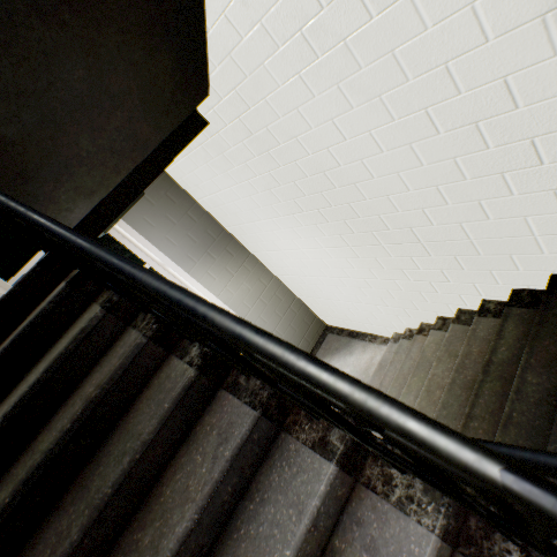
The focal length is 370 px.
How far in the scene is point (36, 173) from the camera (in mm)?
1846

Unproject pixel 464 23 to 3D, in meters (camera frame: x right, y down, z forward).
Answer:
(0.76, -1.05, 1.41)

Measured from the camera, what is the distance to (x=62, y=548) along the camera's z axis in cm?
140

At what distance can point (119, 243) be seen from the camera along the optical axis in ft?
14.6

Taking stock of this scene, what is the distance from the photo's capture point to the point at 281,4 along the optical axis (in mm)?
1817

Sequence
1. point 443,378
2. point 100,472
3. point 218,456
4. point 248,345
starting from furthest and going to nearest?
point 443,378 → point 100,472 → point 218,456 → point 248,345

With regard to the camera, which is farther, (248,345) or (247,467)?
(247,467)

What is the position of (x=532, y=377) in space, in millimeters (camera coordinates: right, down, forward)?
(1397, 541, 1958)

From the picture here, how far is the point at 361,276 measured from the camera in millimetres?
3810

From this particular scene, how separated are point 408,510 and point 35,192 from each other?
212cm

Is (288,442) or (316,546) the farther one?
(288,442)

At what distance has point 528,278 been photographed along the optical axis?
2403 mm

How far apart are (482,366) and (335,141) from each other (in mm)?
1788

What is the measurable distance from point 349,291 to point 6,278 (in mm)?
3591

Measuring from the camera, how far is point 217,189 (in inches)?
161

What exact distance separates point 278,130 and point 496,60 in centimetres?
152

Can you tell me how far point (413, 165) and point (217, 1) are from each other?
1.47 meters

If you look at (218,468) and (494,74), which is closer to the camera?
(218,468)

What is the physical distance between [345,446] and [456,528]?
1.35 ft

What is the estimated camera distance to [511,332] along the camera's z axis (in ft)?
7.81

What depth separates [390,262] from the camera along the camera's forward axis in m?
3.26

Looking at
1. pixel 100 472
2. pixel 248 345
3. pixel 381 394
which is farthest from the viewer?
pixel 100 472

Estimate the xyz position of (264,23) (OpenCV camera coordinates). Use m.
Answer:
(-0.07, -1.41, 1.97)
